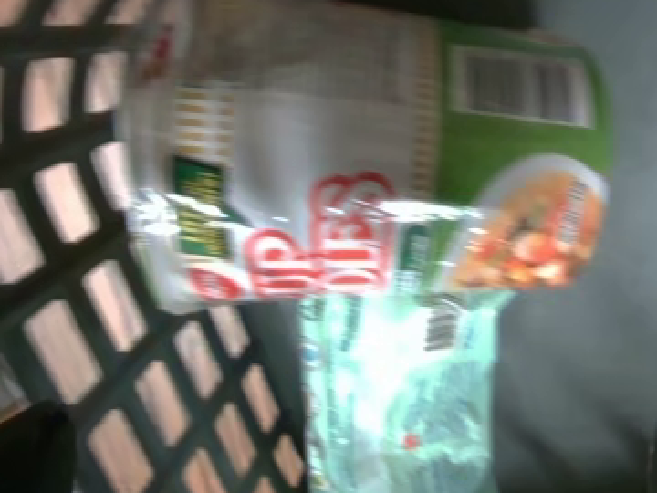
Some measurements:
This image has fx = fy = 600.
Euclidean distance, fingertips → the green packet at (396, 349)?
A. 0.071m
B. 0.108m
B
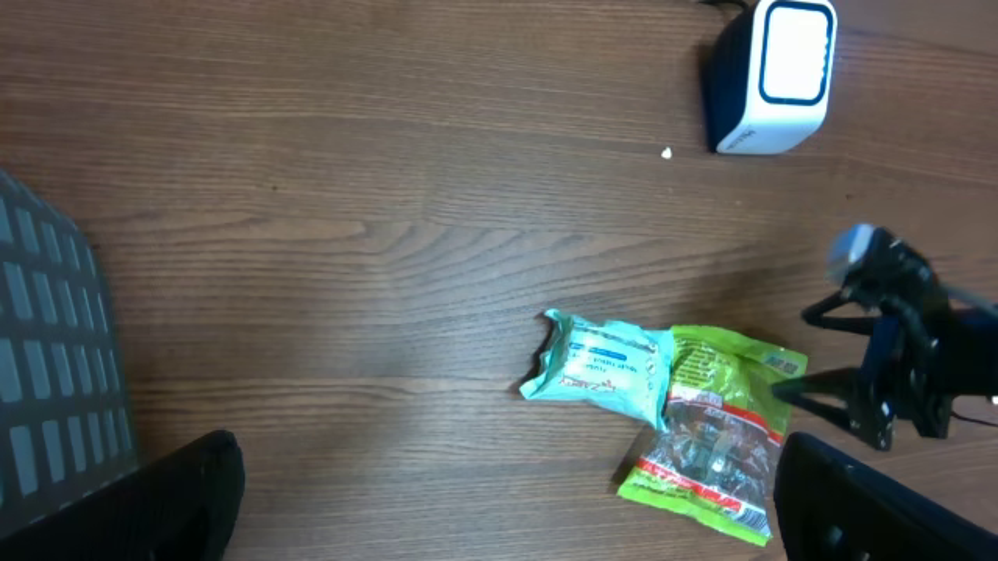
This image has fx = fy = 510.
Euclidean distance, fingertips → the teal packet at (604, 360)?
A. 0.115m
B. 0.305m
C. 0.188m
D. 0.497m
B
